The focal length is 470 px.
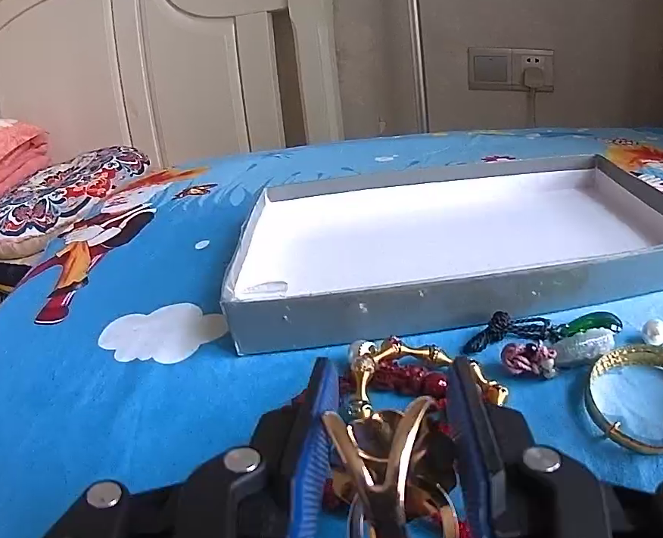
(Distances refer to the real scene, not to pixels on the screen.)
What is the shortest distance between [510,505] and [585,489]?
1.2 centimetres

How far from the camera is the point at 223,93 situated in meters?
0.922

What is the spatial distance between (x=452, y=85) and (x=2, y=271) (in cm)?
90.4

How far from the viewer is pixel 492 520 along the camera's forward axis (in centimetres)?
6.2

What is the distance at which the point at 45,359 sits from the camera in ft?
0.827

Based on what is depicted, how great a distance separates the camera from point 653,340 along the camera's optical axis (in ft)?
0.604

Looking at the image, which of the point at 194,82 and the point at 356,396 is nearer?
the point at 356,396

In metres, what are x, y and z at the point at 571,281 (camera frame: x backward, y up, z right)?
(-0.215, -0.007, 0.121)

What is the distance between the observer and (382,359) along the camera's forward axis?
19.9 cm

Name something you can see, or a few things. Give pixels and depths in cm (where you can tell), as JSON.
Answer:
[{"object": "pearl", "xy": [658, 334], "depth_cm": 18.3}, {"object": "patterned pillow", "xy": [62, 200], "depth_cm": 65.8}, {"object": "grey shallow box", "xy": [471, 290], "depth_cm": 21.5}, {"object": "gold bangle", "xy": [648, 400]}, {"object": "white headboard", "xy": [153, 48], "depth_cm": 90.7}, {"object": "gold cuff bracelet", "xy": [395, 480]}]

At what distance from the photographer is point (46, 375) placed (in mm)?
239

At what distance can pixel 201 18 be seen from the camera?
85.4cm

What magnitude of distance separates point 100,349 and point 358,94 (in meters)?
0.789

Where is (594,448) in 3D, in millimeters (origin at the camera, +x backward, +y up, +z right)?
(-149, -70, 99)

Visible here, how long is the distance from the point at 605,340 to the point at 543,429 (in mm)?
51

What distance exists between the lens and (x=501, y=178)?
0.359m

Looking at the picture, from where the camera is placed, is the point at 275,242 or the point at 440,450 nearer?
the point at 440,450

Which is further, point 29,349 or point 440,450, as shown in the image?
point 29,349
